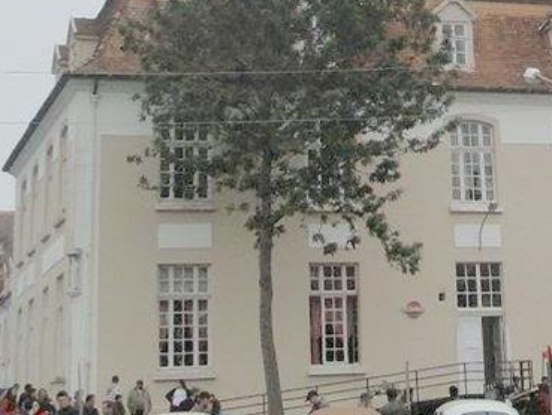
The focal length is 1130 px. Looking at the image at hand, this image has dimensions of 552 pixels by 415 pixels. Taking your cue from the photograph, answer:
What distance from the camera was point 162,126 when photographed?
25.5m

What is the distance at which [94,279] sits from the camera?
2790 cm

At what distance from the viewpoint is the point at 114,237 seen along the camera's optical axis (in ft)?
92.8

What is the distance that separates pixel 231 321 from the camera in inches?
1107

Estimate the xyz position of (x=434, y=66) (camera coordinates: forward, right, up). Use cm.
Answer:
(2561, 360, 319)

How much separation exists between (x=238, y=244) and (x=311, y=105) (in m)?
5.05

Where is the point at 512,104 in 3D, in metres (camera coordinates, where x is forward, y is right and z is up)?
(30.26, 6.38, 2.81)

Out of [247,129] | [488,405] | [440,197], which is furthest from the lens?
[440,197]

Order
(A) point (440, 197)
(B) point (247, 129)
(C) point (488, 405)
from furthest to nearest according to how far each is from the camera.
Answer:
(A) point (440, 197)
(B) point (247, 129)
(C) point (488, 405)

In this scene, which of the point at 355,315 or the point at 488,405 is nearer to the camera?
the point at 488,405

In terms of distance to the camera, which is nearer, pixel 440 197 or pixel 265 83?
pixel 265 83

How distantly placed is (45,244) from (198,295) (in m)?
6.42

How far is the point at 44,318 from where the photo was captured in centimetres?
3277

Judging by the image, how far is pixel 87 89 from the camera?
28.8 m

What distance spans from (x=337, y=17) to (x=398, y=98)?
2196mm

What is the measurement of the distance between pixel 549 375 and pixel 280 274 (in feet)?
25.1

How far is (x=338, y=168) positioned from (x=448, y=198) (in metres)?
5.13

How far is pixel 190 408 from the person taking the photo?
2223 centimetres

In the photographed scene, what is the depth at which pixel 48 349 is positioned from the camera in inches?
1255

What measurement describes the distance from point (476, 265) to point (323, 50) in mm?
7768

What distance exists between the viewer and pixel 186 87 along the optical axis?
24.6m

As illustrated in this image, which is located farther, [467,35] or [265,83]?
[467,35]

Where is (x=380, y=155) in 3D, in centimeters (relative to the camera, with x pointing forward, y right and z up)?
(2575, 239, 119)
